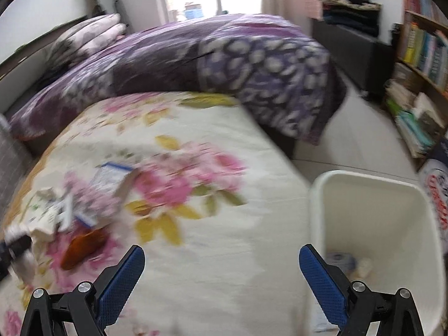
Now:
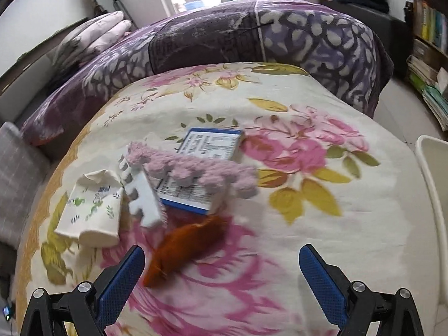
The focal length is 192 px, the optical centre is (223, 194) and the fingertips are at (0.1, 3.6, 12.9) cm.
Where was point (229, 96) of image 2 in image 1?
[144, 132]
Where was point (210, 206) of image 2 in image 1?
[98, 224]
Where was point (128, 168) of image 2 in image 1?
[65, 188]
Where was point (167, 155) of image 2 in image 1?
[82, 185]
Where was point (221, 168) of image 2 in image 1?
[102, 199]
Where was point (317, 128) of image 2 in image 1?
[197, 166]
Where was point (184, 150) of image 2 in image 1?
[94, 181]
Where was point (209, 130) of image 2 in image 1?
[116, 165]
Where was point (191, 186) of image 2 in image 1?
[88, 209]
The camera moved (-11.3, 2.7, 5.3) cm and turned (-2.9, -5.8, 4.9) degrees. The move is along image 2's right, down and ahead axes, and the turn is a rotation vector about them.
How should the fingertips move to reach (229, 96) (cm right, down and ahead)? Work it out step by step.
In image 1: (144, 132)
Lens distortion: too large to triangulate
Depth: about 22.8 cm
Right of the camera: about 0.9 cm
Down from the camera: about -12.9 cm
From the fingertips = (right, down, depth) - fingertips = (0.9, -12.9, 22.8) - (0.1, 3.6, 12.9) = (0.8, -16.5, 9.9) cm
Between the fingers? no
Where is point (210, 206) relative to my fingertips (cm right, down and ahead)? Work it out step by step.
In image 1: (98, 224)
Lens distortion: too large to triangulate
Depth: about 14.3 cm
Right of the camera = (x - centre x) * depth / focal length = (210 - 223) * 14.3 / 192 = -1.0 cm
Down from the camera = (y - centre y) * depth / focal length = (206 - 194) * 14.3 / 192 = 0.9 cm
From the fingertips = (right, down, depth) - fingertips = (-1.0, 0.9, 14.3) - (0.1, 3.6, 12.9) = (-1.1, -2.7, 1.4) cm
Between the fingers? no
